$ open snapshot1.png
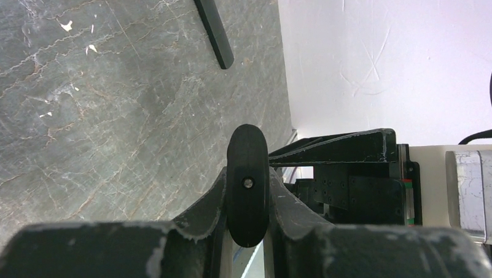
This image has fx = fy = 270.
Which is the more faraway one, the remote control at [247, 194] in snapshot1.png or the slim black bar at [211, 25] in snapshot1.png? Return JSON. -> {"answer": "slim black bar"}
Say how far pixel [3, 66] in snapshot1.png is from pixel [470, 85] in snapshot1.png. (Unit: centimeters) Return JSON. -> {"answer_cm": 86.1}
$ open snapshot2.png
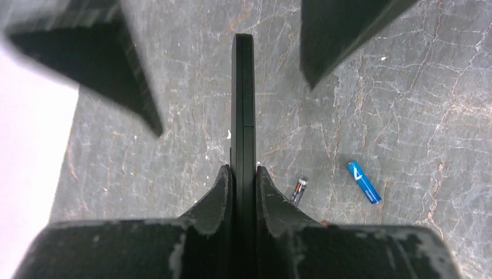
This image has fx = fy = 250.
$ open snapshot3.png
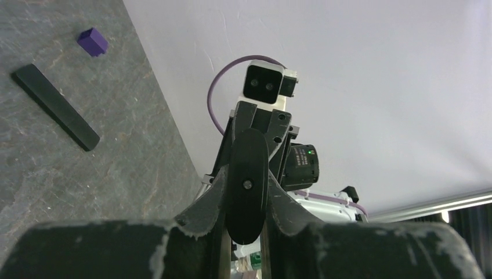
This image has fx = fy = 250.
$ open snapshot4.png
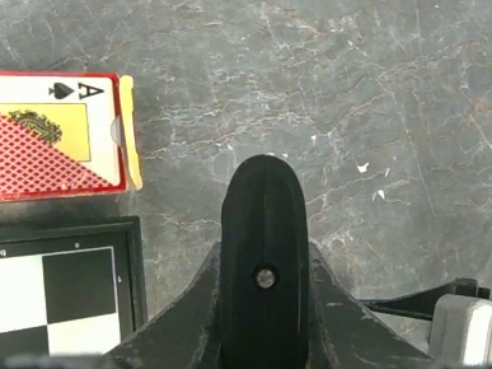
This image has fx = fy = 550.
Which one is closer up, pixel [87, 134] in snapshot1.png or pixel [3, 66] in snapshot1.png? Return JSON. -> {"answer": "pixel [3, 66] in snapshot1.png"}
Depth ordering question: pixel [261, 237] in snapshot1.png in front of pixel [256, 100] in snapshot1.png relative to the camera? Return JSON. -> {"answer": true}
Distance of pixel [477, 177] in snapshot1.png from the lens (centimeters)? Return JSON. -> {"answer_cm": 11.6}
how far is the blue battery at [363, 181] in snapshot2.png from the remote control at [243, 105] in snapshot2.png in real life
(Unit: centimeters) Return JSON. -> {"answer_cm": 16.1}
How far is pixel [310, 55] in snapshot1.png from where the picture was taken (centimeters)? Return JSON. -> {"answer_cm": 76.2}
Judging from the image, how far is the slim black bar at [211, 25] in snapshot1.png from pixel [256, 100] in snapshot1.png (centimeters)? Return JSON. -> {"answer_cm": 21.5}
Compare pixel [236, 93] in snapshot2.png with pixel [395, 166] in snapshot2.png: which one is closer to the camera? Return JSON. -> {"answer": "pixel [236, 93] in snapshot2.png"}
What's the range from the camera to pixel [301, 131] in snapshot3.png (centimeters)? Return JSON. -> {"answer_cm": 79.7}
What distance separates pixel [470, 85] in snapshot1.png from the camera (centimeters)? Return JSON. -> {"answer_cm": 64.0}
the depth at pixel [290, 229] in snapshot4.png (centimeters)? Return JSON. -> {"answer_cm": 9.2}
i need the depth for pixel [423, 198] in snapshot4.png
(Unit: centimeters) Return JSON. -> {"answer_cm": 42.1}
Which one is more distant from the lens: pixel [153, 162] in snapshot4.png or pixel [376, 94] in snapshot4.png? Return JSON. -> {"answer": "pixel [376, 94] in snapshot4.png"}
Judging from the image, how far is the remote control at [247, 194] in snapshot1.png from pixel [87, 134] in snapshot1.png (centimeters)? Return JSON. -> {"answer_cm": 20.8}
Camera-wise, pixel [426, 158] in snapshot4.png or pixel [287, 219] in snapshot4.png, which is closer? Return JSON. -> {"answer": "pixel [287, 219] in snapshot4.png"}
